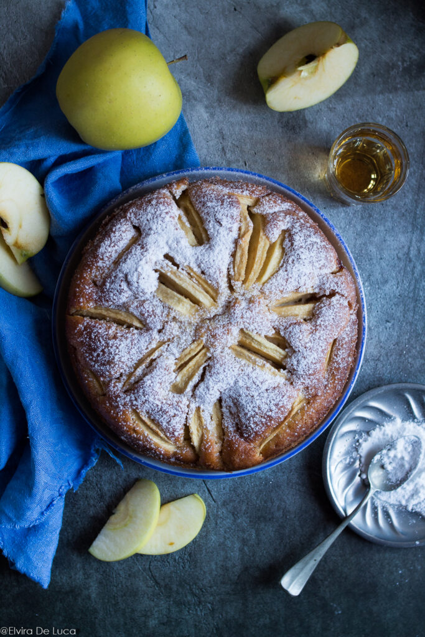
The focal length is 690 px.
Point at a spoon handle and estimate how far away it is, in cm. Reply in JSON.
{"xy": [316, 555], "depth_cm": 47.0}
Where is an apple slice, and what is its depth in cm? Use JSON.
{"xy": [307, 66], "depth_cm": 46.2}
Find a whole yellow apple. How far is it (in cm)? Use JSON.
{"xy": [118, 91], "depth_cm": 41.3}
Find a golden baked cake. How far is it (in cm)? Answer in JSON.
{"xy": [211, 323], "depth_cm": 42.0}
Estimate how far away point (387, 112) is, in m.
0.505
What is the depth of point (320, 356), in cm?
42.2
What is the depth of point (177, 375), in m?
0.420
